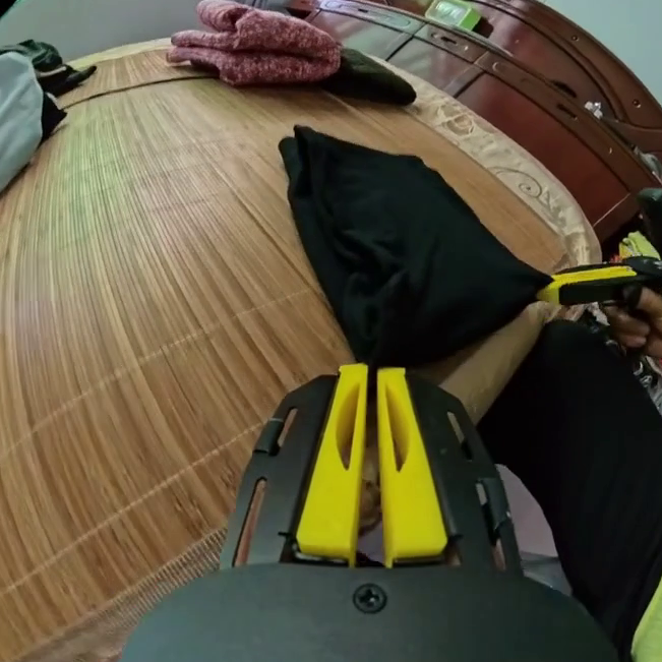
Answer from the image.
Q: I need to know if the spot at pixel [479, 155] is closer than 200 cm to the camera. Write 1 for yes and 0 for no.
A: 1
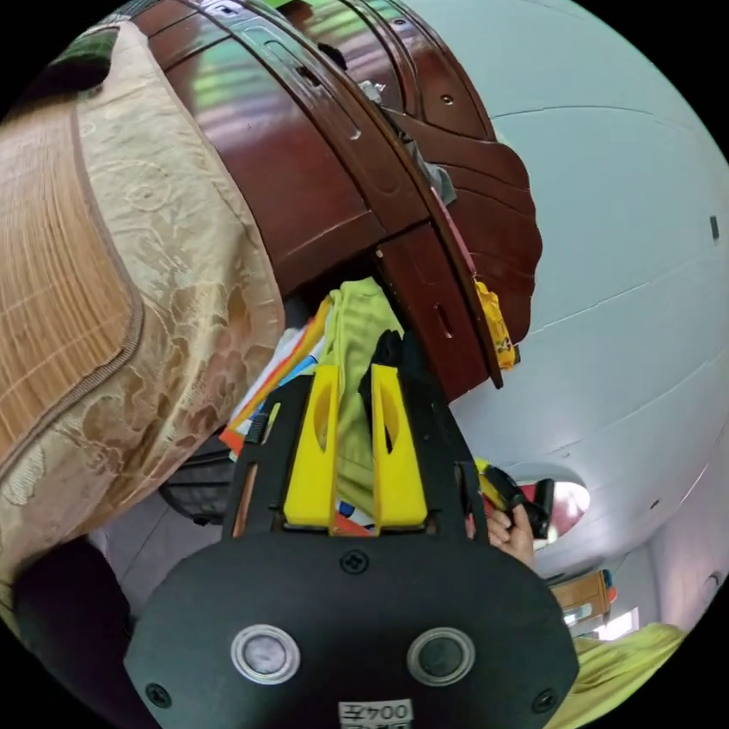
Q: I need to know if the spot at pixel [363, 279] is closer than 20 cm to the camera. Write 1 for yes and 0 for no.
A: 0
